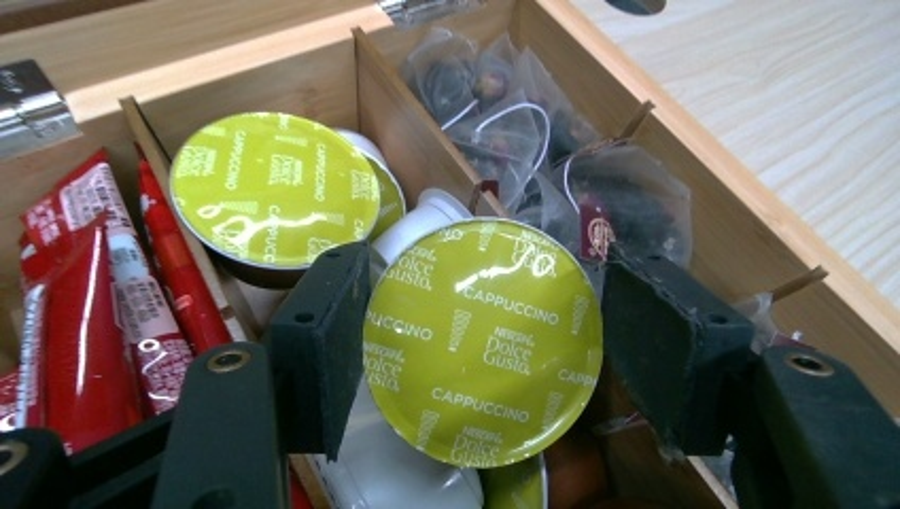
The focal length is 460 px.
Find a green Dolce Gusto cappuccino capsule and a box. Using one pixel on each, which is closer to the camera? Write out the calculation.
Green Dolce Gusto cappuccino capsule: pixel (482, 329), depth ≈ 8.5 cm
Box: pixel (304, 58), depth ≈ 14.6 cm
Compare the depths: 8.5 < 14.6
Closer: green Dolce Gusto cappuccino capsule
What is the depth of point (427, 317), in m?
0.085
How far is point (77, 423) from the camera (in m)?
0.083
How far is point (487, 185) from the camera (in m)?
0.128
